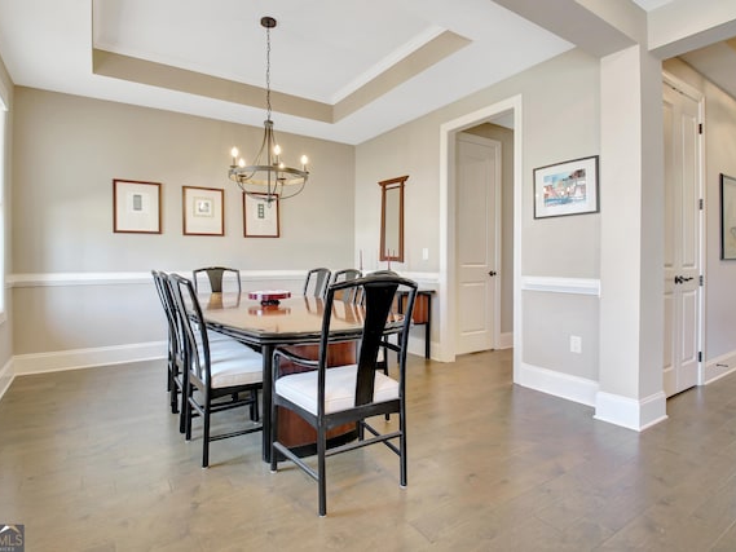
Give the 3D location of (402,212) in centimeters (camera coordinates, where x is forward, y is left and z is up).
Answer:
(483, -39, 71)

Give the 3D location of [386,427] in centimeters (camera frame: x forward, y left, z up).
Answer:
(267, -11, -94)

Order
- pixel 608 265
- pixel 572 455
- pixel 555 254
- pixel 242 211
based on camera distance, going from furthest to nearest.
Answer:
pixel 242 211, pixel 555 254, pixel 608 265, pixel 572 455

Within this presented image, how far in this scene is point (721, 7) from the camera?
2376 mm

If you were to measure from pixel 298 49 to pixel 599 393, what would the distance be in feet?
11.5

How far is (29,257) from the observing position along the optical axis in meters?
3.77

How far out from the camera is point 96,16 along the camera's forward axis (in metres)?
3.06

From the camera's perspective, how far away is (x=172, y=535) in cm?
157

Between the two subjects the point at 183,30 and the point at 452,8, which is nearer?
the point at 452,8

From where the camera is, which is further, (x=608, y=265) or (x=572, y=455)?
(x=608, y=265)

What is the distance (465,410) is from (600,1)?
2571 millimetres

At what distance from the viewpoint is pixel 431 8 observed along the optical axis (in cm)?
266

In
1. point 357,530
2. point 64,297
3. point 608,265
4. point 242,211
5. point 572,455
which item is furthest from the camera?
point 242,211

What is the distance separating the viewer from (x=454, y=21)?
2817 millimetres

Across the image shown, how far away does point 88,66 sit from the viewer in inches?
133

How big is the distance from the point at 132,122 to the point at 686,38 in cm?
451

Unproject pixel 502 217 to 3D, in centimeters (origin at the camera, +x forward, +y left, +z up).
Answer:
(511, -159, 69)

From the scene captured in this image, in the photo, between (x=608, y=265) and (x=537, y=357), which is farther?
(x=537, y=357)

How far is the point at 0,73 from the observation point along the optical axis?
10.4ft

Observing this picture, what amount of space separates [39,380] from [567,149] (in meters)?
4.62

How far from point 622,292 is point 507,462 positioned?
4.35 feet

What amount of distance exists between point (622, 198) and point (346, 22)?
2.32m

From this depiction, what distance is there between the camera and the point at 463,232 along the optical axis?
474cm
